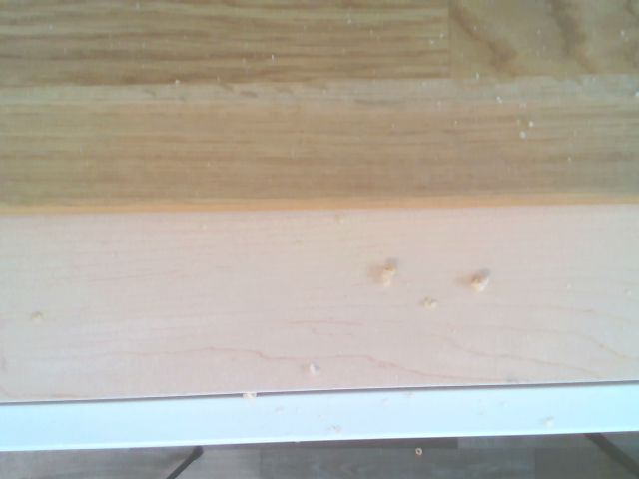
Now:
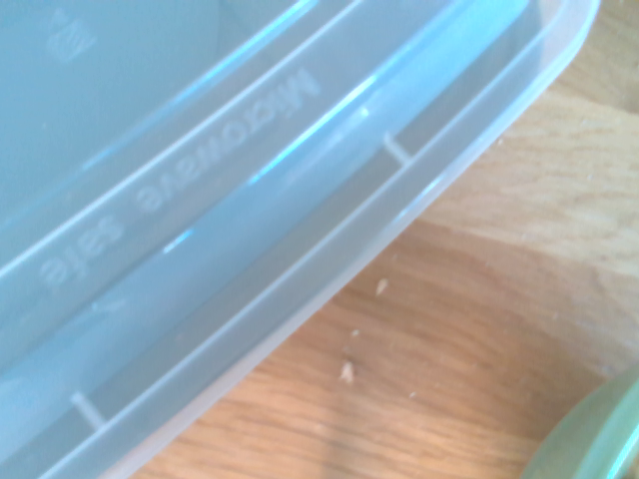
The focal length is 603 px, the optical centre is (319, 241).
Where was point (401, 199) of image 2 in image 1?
out of view
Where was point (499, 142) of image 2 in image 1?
out of view
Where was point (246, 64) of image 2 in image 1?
out of view
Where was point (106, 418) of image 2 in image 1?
out of view
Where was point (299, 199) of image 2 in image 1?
out of view
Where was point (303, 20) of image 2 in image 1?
out of view
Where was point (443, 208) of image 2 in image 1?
out of view
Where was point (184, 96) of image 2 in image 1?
out of view
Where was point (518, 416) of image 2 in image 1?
out of view
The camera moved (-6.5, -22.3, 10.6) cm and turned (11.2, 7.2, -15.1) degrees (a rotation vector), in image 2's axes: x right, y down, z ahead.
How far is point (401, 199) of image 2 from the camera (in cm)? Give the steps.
In image 1: out of view, so can't triangulate
Depth by eye ~ 11.1 cm
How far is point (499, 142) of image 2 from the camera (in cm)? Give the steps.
In image 1: out of view, so can't triangulate
Depth by eye ~ 17.6 cm
